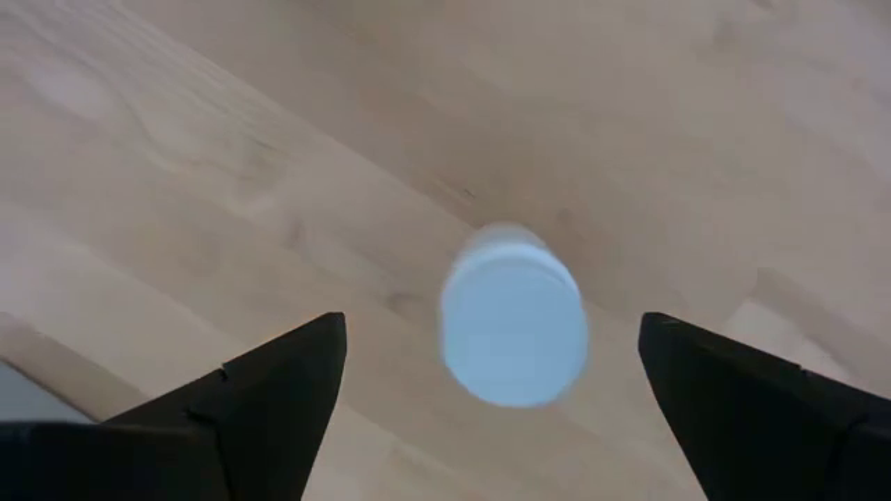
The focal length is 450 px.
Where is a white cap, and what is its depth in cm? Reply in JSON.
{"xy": [511, 311], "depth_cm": 10.4}
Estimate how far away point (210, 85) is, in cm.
17.3
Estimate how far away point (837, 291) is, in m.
0.172
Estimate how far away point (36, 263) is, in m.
0.190
